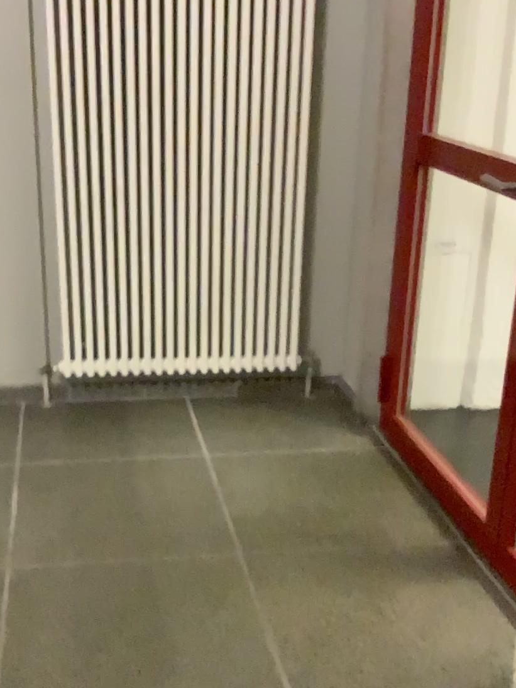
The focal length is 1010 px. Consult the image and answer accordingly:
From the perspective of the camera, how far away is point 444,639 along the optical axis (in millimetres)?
2535

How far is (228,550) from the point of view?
294 centimetres

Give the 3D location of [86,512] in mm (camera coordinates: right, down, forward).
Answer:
(-541, 532, 3132)

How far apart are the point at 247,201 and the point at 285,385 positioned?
2.60 ft

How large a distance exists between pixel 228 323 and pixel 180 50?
104cm

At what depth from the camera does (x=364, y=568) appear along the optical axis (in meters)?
2.87

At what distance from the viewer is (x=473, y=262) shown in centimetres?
390

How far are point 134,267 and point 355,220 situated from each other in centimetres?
90

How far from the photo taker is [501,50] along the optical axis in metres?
3.69

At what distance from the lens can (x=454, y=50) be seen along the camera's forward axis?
3.62 m

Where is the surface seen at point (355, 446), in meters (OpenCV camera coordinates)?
(0.36, 0.38, 3.74)

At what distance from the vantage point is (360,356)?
13.7 feet

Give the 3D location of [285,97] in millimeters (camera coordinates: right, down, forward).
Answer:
(95, -906, 3824)

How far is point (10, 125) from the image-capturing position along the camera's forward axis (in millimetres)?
3783

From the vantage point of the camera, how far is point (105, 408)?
3959mm
